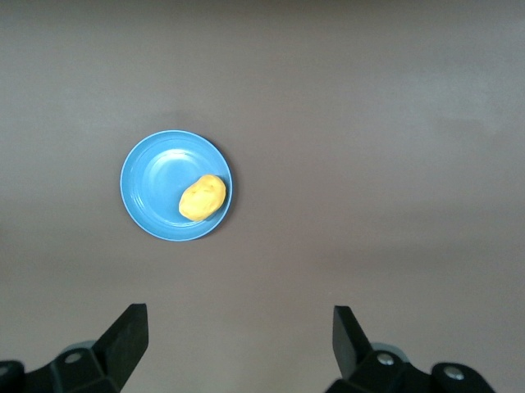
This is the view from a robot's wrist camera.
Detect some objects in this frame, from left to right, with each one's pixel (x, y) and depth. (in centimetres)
- blue plate: [155, 173]; 57.8 cm
- yellow potato: [207, 195]; 53.9 cm

